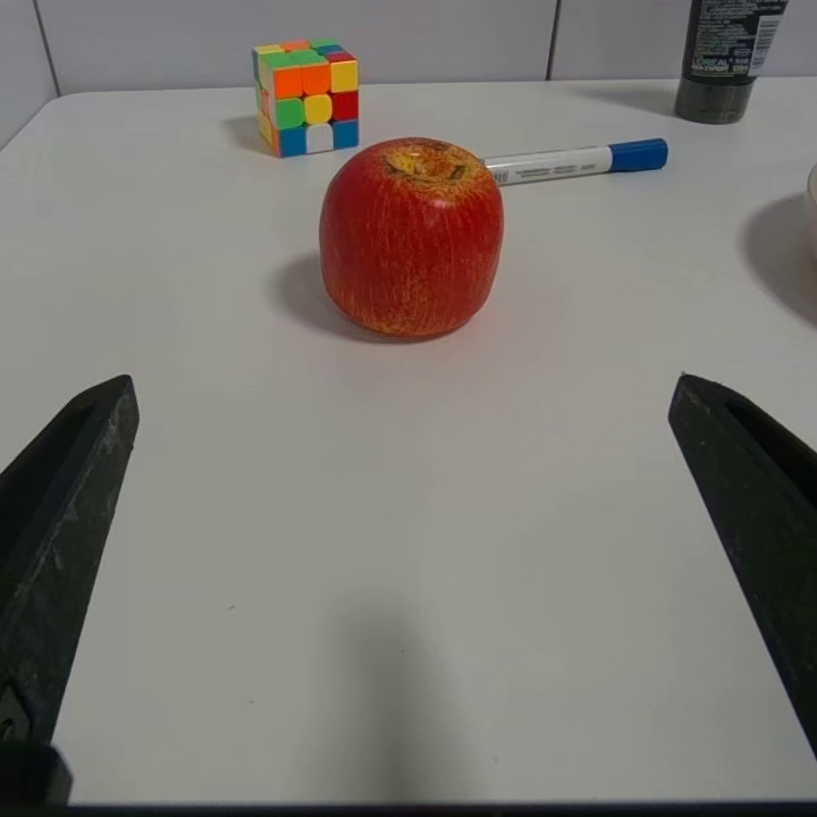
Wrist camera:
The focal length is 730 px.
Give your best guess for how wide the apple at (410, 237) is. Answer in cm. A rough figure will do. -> Maybe 8 centimetres.
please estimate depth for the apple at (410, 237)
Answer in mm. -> Approximately 292 millimetres.
